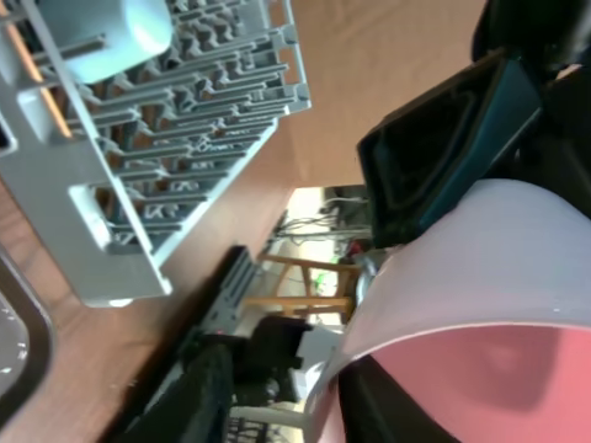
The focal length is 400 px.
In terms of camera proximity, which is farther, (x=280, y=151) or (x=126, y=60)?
(x=280, y=151)

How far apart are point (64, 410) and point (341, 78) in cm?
71.4

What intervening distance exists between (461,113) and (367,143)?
0.116 feet

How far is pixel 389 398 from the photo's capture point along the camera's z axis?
6.7 centimetres

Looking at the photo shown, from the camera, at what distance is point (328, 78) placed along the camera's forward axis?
813 mm

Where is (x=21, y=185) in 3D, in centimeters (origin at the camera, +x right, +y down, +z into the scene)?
(-21.0, -2.8, 29.6)

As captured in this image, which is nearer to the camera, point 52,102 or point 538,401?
point 538,401

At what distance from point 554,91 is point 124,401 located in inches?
17.53

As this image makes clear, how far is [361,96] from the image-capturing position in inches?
32.16

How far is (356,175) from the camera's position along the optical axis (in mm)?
917

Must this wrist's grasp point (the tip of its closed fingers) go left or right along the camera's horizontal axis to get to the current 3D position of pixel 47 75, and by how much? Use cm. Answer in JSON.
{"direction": "left", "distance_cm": 15.4}

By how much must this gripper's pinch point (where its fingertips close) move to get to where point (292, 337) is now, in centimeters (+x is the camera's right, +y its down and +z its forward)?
(0.1, 9.2, 33.7)

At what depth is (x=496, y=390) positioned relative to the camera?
0.387 ft

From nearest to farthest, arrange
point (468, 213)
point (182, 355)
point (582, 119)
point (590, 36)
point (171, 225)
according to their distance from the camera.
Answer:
point (468, 213), point (582, 119), point (590, 36), point (171, 225), point (182, 355)

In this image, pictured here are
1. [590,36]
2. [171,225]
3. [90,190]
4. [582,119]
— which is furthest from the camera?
[171,225]

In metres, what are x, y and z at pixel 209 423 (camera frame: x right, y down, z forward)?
(-0.016, 0.039, 0.075)

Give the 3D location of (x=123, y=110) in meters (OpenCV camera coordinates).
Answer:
(-0.135, -0.088, 0.309)

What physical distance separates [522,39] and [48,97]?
0.935 feet

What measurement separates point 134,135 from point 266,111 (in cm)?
25.5

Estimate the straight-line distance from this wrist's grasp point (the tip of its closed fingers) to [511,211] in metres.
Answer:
0.067

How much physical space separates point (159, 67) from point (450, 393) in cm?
45.4

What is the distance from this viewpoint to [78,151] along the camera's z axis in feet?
0.878

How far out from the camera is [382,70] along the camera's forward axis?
78.2 centimetres

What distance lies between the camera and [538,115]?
0.132 metres

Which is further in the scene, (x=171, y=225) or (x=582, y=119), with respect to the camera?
(x=171, y=225)

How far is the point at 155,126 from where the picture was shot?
447 mm

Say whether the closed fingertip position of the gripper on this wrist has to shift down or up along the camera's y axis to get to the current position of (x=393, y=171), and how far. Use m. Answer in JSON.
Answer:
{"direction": "up", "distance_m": 0.052}
